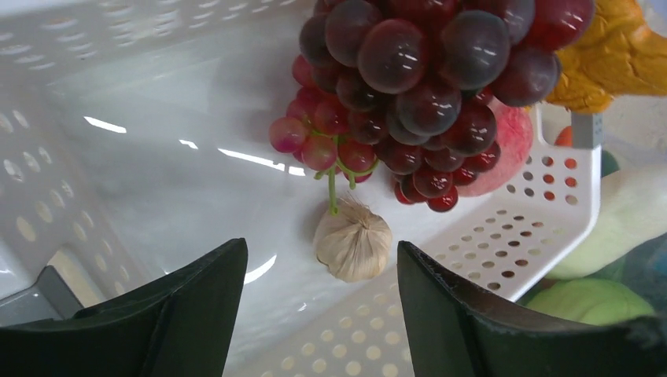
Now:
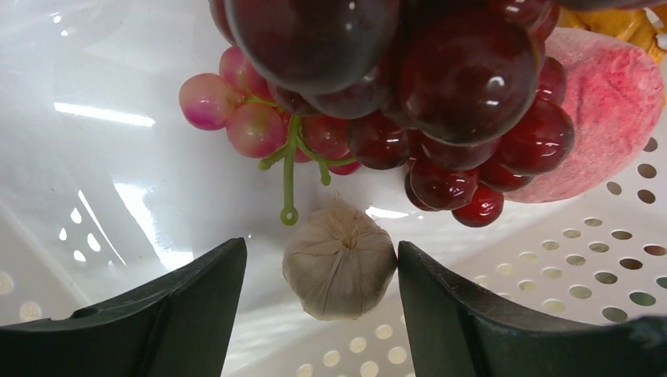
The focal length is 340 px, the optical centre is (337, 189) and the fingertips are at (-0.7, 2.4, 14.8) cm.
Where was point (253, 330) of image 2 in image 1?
[282, 309]
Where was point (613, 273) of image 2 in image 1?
[518, 241]
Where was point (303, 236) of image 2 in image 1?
[329, 224]
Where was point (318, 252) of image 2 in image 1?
[343, 233]
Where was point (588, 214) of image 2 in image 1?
[498, 206]
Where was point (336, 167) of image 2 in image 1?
[358, 177]
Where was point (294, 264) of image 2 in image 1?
[325, 244]
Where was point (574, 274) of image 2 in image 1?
[495, 245]
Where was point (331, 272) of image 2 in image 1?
[353, 246]
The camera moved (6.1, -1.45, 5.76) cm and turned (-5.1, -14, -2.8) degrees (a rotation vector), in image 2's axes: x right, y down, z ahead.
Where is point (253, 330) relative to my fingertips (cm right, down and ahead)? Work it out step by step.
Same point in image 1: (282, 309)
Lens distortion: small
Corrected for the turn = (282, 309) rotated by (5.1, 14, 2.8) degrees = (361, 274)
Shift in x = 361 − 253 = 108 px
Pixels from centre = 361 − 337 = 24 px
Depth = (focal length × move right − pixels from centre × move ahead) ÷ shift = (340 × 6.1 − 24 × 5.76) ÷ 108 = (2074 − 138.24) ÷ 108 = 1935.76 ÷ 108 = 17.9 cm
Right of the camera = (x − centre x) × depth ÷ focal length = (253 − 337) × 17.9 ÷ 340 = -4.4 cm
Down from the camera = (y − centre y) × depth ÷ focal length = (330 − 189) × 17.9 ÷ 340 = 7.4 cm
From the fingertips = (right, down, depth) − fingertips = (-4.4, 7.4, 17.9) − (-0.7, 2.4, 14.8) = (-3.7, 5.0, 3.1) cm
Between the fingers? no
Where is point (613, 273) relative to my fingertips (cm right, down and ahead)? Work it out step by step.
Same point in image 1: (518, 241)
Lens distortion: small
Corrected for the turn = (518, 241) rotated by (5.1, 14, 2.8) degrees = (637, 229)
Shift in y = 229 − 273 = -44 px
Pixels from centre = 229 − 189 = 40 px
Depth = (focal length × move down − pixels from centre × move ahead) ÷ shift = (340 × (-1.45) − 40 × 5.76) ÷ (-44) = (-493 − 230.4) ÷ (-44) = -723.4 ÷ (-44) = 16.4 cm
Right of the camera ≈ 13.5 cm
Down from the camera ≈ 4.1 cm
From the fingertips = (right, down, depth) − fingertips = (13.5, 4.1, 16.4) − (-0.7, 2.4, 14.8) = (14.2, 1.7, 1.6) cm
Between the fingers? no
